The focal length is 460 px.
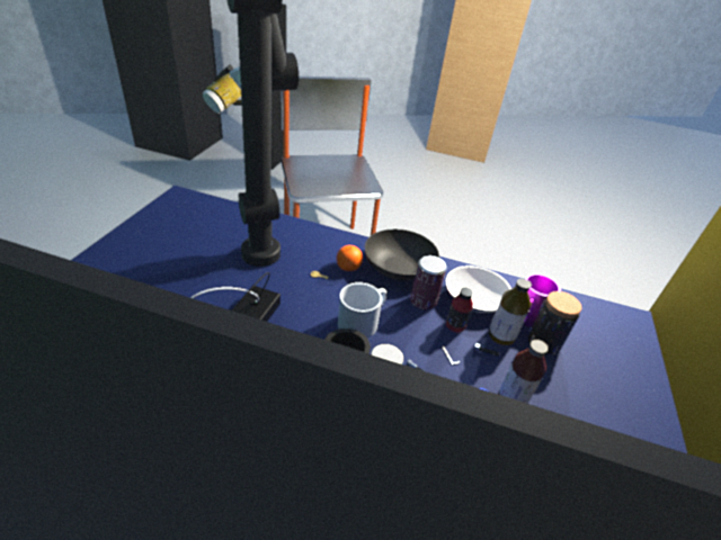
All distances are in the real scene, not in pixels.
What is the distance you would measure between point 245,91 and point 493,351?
29.85 inches

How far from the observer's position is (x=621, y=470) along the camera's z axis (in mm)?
241

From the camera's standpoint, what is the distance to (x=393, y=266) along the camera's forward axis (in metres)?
1.244

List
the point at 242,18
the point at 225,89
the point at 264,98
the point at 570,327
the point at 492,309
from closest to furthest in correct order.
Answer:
the point at 242,18, the point at 264,98, the point at 570,327, the point at 492,309, the point at 225,89

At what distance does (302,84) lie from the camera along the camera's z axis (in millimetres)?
2118

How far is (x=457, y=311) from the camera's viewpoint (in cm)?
104.1

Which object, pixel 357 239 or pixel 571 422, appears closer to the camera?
pixel 571 422

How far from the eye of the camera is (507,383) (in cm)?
90.3

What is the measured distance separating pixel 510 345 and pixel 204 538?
764mm

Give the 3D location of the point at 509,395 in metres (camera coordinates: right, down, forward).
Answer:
(0.293, 0.246, 0.906)

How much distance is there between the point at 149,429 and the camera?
39.2 centimetres

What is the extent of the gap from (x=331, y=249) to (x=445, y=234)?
1588 mm

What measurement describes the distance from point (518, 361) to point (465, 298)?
20.1cm

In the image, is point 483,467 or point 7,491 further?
point 7,491

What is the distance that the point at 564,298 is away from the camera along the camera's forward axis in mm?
1006

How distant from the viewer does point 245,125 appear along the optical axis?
964 millimetres

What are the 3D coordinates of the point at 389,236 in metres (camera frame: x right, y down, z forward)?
(0.080, -0.093, 1.289)
